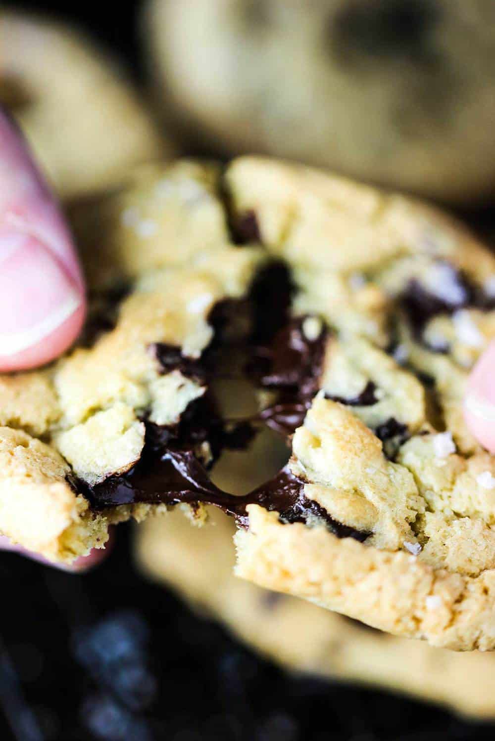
more remote of the spot at 118,477 and the spot at 245,324: the spot at 245,324
the melted chocolate seen at 199,488 depth from viewpoint: 141 millimeters
sensor-to-chocolate chip seen at 360,399 distance: 154 millimeters
the chocolate chip seen at 360,399 to the melted chocolate seen at 199,488 straight line: 30 millimeters
depth of the spot at 411,505: 140 millimeters
depth of the spot at 58,313: 157 millimeters
straight-line distance the spot at 245,324 to the spot at 411,505: 44 millimeters
